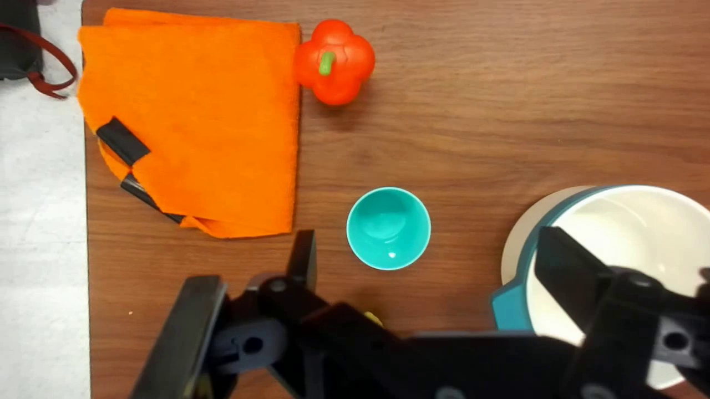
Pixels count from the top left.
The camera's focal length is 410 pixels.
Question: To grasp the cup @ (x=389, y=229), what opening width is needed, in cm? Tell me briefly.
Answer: About 6.1 cm.

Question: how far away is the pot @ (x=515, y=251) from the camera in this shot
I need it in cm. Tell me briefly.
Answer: Approximately 28.1 cm.

